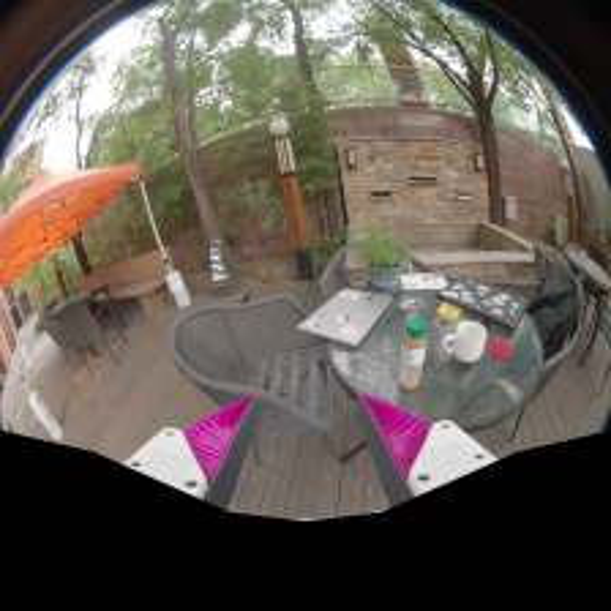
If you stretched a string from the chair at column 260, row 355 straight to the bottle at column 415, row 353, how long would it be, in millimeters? 856 mm
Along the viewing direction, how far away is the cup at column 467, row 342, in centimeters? 48.3 cm
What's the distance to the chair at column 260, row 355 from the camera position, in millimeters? 1167 mm
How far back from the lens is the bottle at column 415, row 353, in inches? 18.2 in
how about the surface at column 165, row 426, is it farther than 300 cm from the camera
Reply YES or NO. NO
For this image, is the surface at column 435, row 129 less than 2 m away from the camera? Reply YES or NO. NO
